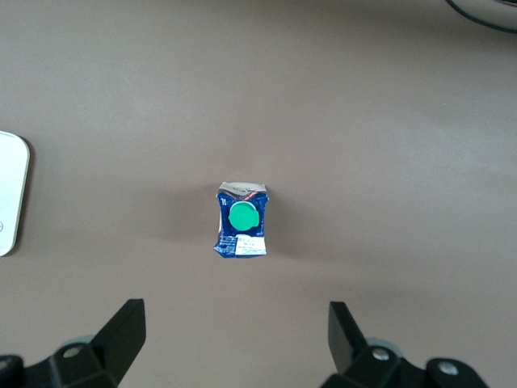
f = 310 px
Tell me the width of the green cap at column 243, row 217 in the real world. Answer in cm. 3.3 cm.
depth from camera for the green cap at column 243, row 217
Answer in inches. 14.0 in.
